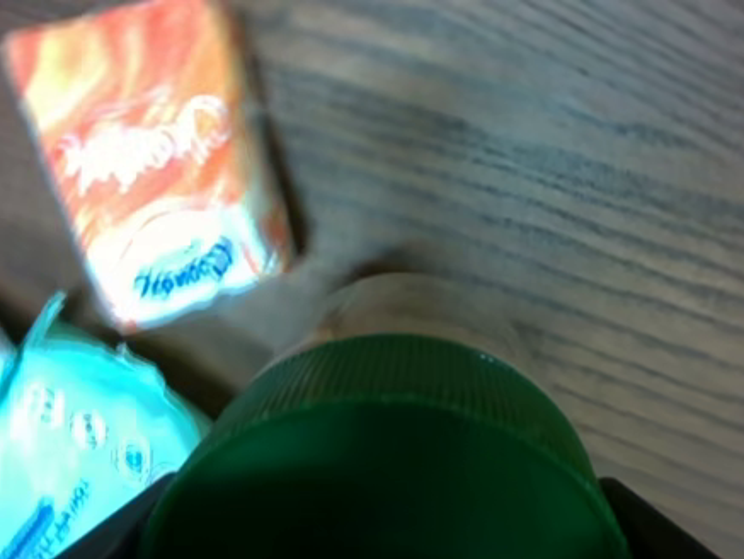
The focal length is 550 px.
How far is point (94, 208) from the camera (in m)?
0.137
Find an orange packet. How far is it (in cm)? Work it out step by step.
Location: (126, 74)
Endpoints: (55, 188), (252, 122)
Size in pixels = sqrt((252 - 55)^2 + (188 - 122)^2) = 208 px
Physical size: about 5.2 cm
Distance from the camera = focal length * physical size / size in pixels = 550 * 5.2 / 208 = 13.8 cm
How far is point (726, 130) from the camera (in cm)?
15.7
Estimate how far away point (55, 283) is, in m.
0.171
